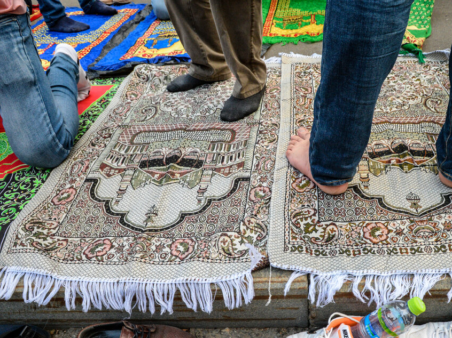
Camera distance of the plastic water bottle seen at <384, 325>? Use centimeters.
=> 73.1 cm
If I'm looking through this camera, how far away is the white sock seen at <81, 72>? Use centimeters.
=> 134.5 cm
